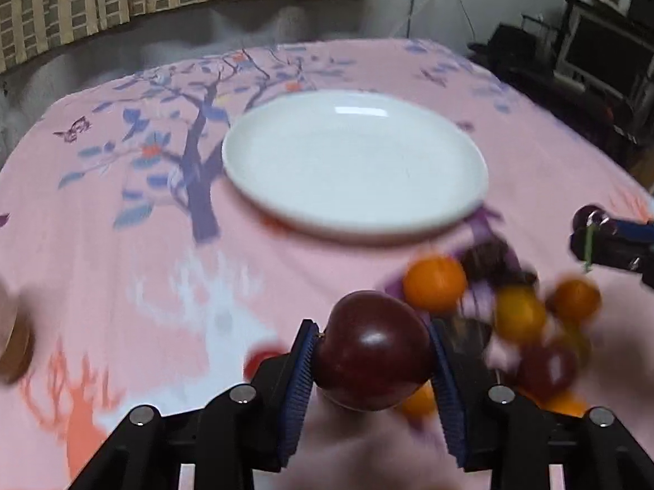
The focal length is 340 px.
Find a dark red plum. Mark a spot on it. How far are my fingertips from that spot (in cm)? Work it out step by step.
Where the fingertips would meet: at (370, 335), depth: about 13.1 cm
Dark red plum: at (372, 357), depth: about 9.4 cm
Forward = object depth - fingertip depth = 9.4 - 13.1 = -3.7 cm
Right of the fingertips: about 0.1 cm
Down from the fingertips: about -0.3 cm
Straight-line distance = sqrt(forward^2 + right^2 + down^2) = sqrt((-3.7)^2 + 0.1^2 + (-0.3)^2) = 3.7 cm
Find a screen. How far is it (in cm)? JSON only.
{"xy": [609, 45], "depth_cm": 102.0}
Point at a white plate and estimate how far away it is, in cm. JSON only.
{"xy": [352, 165], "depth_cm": 33.9}
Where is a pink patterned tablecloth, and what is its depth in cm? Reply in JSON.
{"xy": [124, 268], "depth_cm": 22.0}
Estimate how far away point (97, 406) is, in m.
0.146
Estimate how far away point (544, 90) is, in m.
1.051
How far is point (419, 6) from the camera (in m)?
1.076
